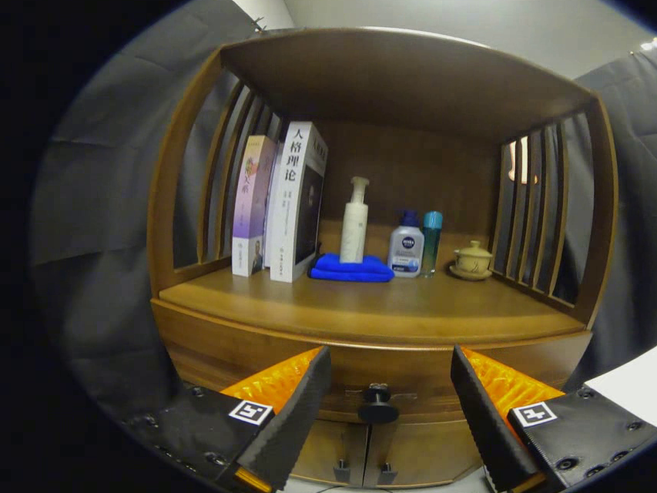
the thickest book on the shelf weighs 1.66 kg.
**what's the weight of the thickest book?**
1.66 kg

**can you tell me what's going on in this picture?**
a two-jawed gripper is in front of a wooden cabinet whose open shelf holds some books, a few bottles, a blue cloth and a small lidded cup.

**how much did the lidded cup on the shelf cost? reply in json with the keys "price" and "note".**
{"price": null, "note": "can't tell the price from the photo"}

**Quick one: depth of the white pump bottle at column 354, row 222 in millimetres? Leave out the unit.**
441

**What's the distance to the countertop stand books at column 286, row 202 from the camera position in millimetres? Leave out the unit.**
349

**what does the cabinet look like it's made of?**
brown wood

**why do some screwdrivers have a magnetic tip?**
it holds steel screws on the tip so they don't fall off while you line them up.

